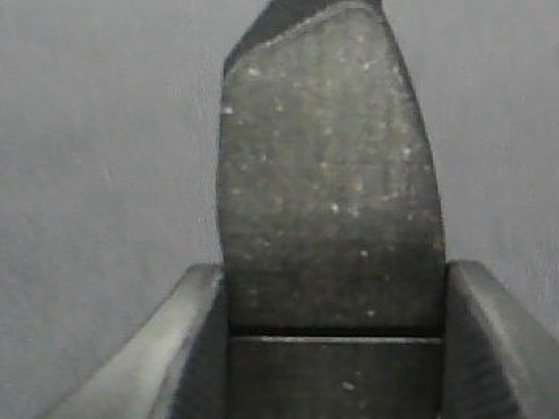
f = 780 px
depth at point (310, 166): 0.118 meters
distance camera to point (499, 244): 0.354 meters
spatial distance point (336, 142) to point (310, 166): 0.005 meters
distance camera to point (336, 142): 0.118 meters
